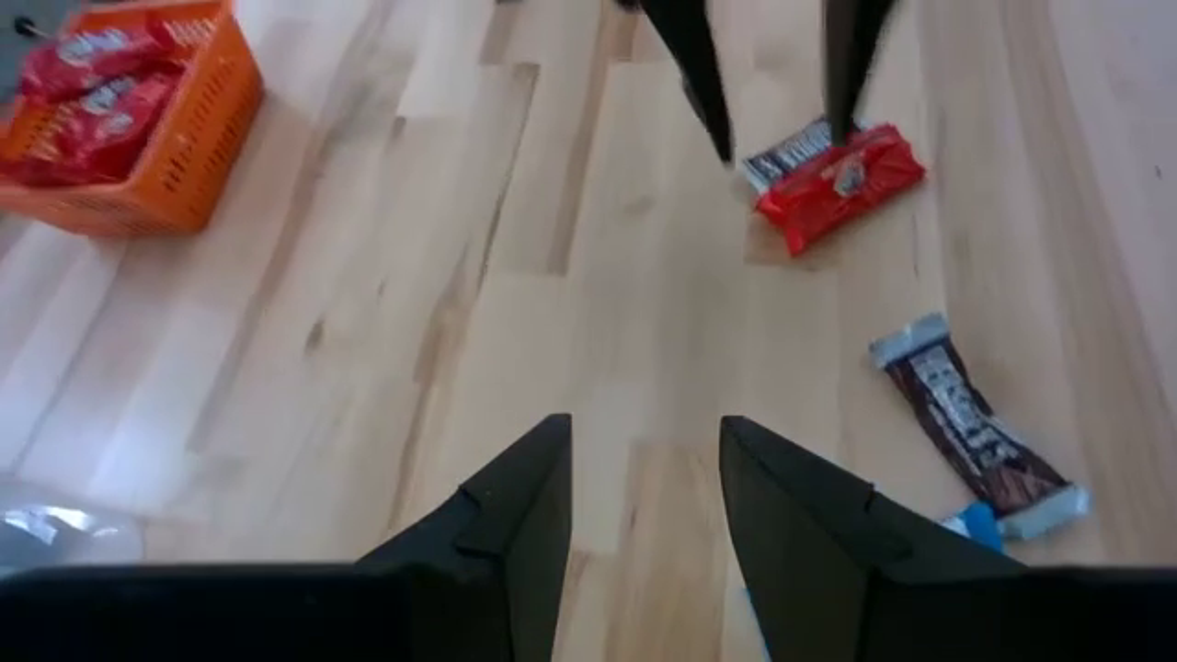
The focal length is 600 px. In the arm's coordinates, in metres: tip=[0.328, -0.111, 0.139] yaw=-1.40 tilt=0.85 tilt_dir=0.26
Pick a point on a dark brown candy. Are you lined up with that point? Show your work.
Dark brown candy: pixel (966, 418)
Spot straight below the gripper: (659, 558)
Gap right in the picture ≈ 0.123 m
Gap up in the picture ≈ 0.047 m
Picture right, in the arm's axes = (cos(yaw), sin(yaw)) = (cos(-1.40), sin(-1.40)) = (0.170, -0.985)
Picture up, in the arm's axes = (-sin(yaw), cos(yaw)) = (0.985, 0.170)
Move = gap right × picture right + gap up × picture up = 0.123 × (0.170, -0.985) + 0.047 × (0.985, 0.170) = (0.067, -0.113) m
New position = tip + move = (0.328, -0.111) + (0.067, -0.113) = (0.395, -0.224) m
Distance to move = √(0.067² + (-0.113)²) = 0.131 m
Lined up (within 0.02 m)? 0.131 ≥ 0.02, so no
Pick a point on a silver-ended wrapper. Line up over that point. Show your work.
Silver-ended wrapper: pixel (786, 155)
Spot straight below the gripper: (659, 558)
Gap right in the picture ≈ 0.076 m
Gap up in the picture ≈ 0.194 m
Picture right, in the arm's axes = (cos(yaw), sin(yaw)) = (cos(-1.40), sin(-1.40)) = (0.170, -0.985)
Picture up, in the arm's axes = (-sin(yaw), cos(yaw)) = (0.985, 0.170)
Move = gap right × picture right + gap up × picture up = 0.076 × (0.170, -0.985) + 0.194 × (0.985, 0.170) = (0.204, -0.042) m
New position = tip + move = (0.328, -0.111) + (0.204, -0.042) = (0.532, -0.153) m
Distance to move = √(0.204² + (-0.042)²) = 0.208 m
Already lined up (within 0.02 m)? 0.208 ≥ 0.02, so no
